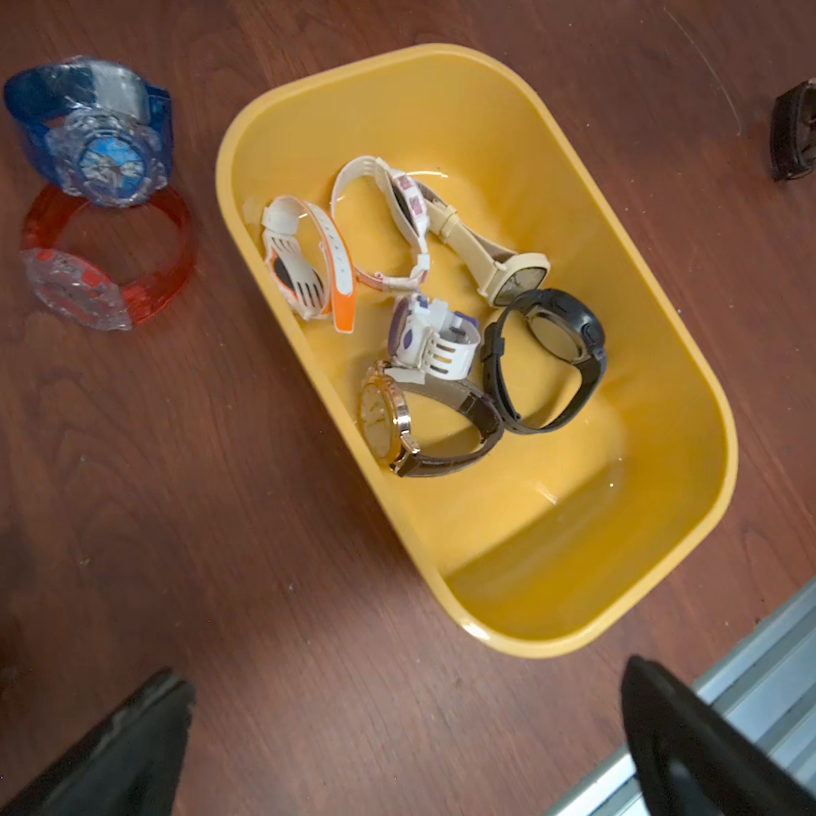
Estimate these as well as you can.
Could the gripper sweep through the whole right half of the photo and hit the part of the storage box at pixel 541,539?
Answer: yes
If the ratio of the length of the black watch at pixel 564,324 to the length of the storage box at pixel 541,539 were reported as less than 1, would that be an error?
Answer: no
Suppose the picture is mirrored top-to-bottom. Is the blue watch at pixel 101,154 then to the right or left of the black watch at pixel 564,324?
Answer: left
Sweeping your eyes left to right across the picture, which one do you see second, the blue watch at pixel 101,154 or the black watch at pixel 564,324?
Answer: the black watch
